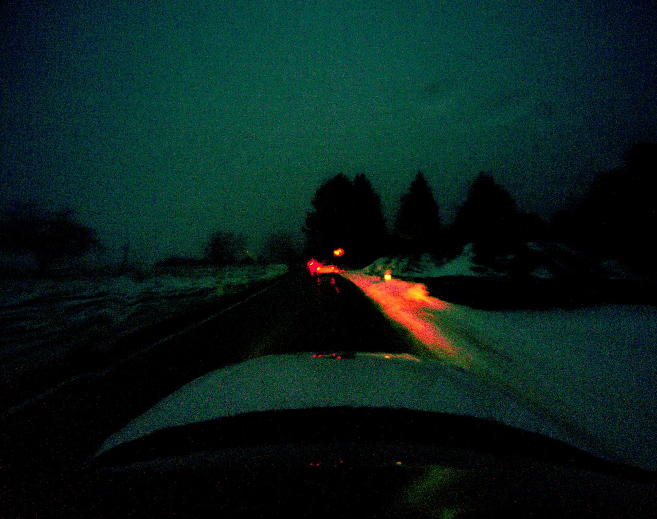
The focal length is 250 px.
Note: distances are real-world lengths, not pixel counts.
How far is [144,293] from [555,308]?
52.8 ft

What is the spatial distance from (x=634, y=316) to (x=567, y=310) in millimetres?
1482

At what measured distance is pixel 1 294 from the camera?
11175 millimetres

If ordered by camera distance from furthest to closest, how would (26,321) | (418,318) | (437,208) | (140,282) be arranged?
(437,208), (140,282), (26,321), (418,318)

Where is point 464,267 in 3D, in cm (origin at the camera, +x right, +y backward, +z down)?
(642, -1200, 47)

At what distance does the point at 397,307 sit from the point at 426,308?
2.57ft

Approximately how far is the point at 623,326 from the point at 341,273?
58.8ft

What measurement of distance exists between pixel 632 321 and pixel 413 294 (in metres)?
5.62

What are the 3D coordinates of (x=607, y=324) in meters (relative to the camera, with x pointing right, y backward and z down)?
(7.12, -6.37, 1.71)

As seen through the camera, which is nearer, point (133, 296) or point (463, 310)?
point (463, 310)

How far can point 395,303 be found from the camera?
694 centimetres

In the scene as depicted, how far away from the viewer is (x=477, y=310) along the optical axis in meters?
7.17

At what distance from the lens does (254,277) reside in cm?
2018

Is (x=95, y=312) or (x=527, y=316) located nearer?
(x=527, y=316)

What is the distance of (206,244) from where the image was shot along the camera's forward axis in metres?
9.38

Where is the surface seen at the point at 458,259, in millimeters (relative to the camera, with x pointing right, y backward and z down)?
(6607, -12913, 89)

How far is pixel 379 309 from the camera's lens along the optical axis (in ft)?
23.6

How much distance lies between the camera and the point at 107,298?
10.4m

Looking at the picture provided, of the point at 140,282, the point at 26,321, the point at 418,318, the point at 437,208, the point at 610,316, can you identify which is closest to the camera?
the point at 418,318

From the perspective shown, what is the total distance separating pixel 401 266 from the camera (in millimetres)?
20326

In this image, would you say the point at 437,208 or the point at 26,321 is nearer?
the point at 26,321

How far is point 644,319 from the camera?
22.0 feet

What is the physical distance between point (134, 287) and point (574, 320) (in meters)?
19.7
